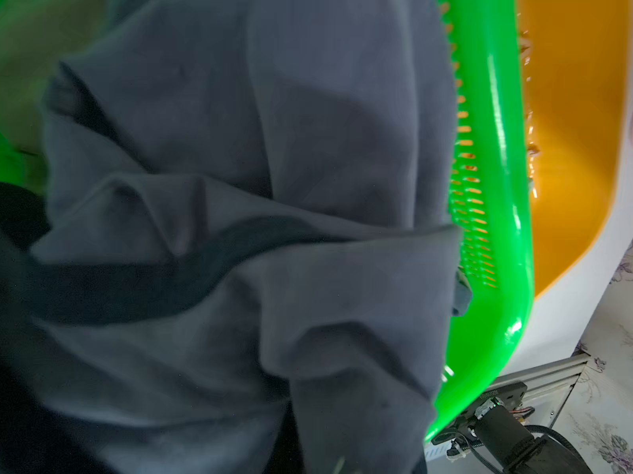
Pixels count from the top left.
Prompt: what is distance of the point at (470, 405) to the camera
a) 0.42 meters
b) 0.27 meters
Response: a

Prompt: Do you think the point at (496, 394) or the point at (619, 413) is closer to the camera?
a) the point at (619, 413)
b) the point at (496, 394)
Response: b

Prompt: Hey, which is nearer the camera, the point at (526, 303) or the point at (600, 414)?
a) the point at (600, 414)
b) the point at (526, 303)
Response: b

